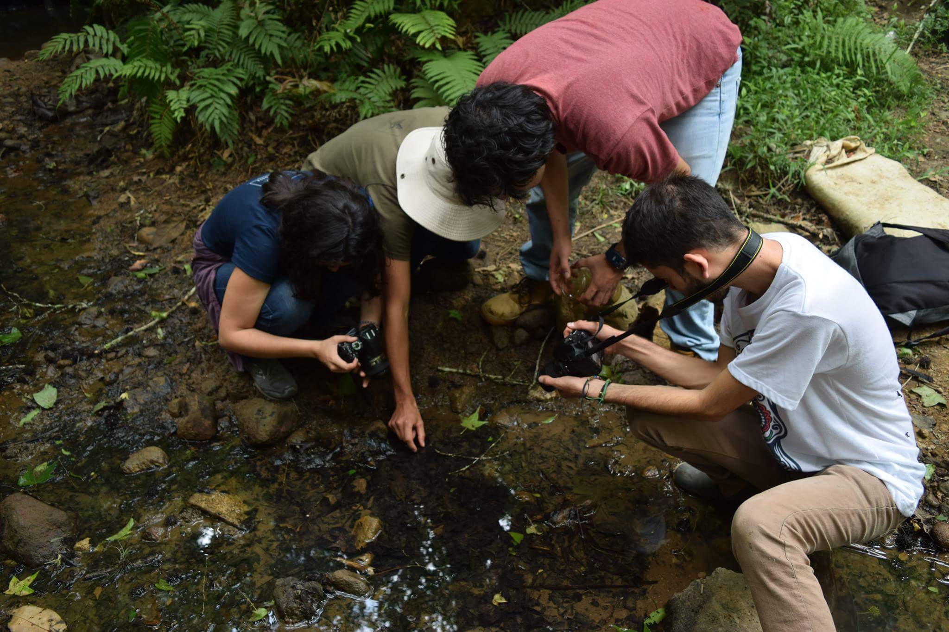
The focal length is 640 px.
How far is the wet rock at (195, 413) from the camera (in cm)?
325.4
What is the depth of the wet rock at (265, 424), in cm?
322.3
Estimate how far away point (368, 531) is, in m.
2.842
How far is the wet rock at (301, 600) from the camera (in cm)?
252.1
